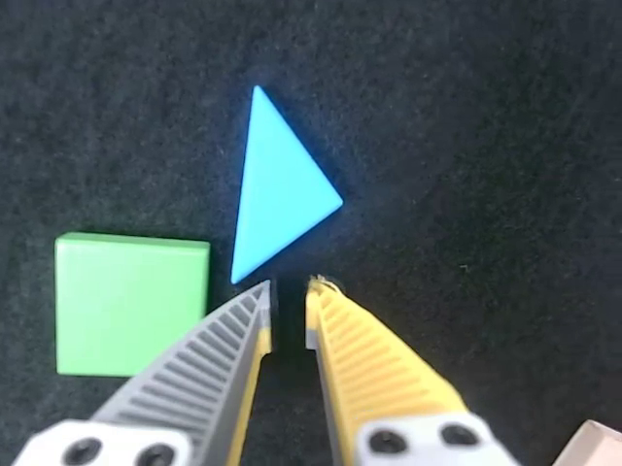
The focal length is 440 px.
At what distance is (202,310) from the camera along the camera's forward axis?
111 millimetres

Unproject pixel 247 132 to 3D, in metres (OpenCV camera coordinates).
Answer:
(-0.013, -0.023, 0.109)

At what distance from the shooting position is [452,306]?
12.6 cm

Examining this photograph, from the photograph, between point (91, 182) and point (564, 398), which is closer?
point (91, 182)

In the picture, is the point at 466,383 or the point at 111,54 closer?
the point at 111,54

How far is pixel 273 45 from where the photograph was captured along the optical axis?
105mm

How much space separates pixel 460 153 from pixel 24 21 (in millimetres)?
108

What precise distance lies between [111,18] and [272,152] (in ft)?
0.15

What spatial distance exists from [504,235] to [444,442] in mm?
69

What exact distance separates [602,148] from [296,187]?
0.08 m

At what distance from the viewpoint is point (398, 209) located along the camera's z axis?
4.63 inches

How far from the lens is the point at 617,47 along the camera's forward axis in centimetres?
11.3

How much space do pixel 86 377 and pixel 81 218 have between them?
0.04m

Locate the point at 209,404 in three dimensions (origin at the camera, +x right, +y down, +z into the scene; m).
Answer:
(-0.017, 0.032, 0.081)

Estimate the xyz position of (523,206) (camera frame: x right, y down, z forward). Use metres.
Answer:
(0.060, -0.006, 0.121)

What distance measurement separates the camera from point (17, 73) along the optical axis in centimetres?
10.2

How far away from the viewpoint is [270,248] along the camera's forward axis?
109mm

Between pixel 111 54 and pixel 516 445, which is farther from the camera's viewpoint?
pixel 516 445

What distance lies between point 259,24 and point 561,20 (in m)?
0.07

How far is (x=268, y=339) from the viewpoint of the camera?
10.9cm

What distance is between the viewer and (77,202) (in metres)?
0.11
